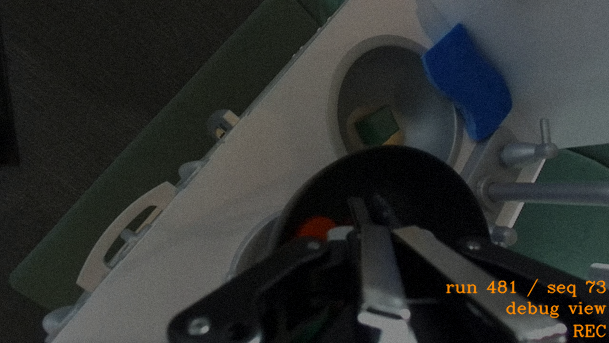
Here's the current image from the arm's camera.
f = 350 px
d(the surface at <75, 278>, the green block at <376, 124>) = 22 inches
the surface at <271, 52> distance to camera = 29 inches
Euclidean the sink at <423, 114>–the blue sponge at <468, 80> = 2 inches
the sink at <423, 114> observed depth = 15 inches
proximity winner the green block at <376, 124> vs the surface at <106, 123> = the green block at <376, 124>
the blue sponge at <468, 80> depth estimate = 14 inches
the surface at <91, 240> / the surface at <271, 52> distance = 19 inches
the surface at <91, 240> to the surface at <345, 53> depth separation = 11 inches
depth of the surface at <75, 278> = 23 inches
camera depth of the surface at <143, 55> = 40 inches
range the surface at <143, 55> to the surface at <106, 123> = 9 inches
